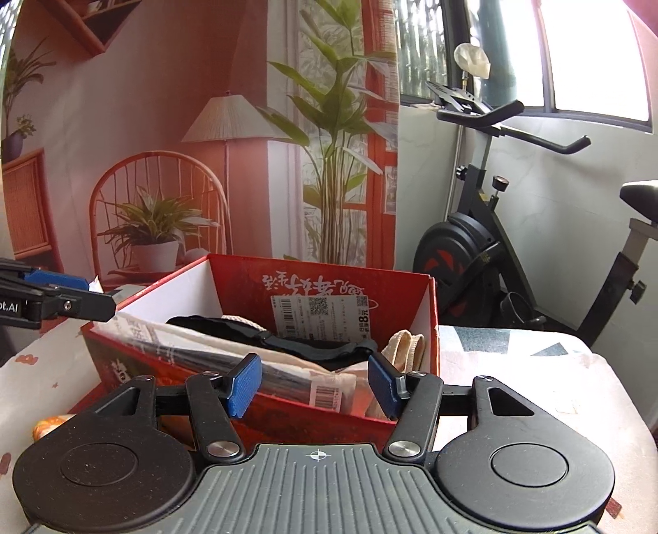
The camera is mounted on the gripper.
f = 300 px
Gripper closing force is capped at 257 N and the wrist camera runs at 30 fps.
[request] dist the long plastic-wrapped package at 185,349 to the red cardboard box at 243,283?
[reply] 9.3 inches
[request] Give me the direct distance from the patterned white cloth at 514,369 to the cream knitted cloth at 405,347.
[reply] 10.4 inches
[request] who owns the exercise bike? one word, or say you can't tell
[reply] Unknown
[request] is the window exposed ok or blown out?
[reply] It's blown out, with the glass showing mostly as plain white.
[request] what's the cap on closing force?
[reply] The closing force is capped at 257 N.
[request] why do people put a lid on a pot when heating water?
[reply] A lid traps heat and steam, so the water boils faster.
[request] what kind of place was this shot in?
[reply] a room inside a home
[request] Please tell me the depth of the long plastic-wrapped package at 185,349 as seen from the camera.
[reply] 7.8 inches
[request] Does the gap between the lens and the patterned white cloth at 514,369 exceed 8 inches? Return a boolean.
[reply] true
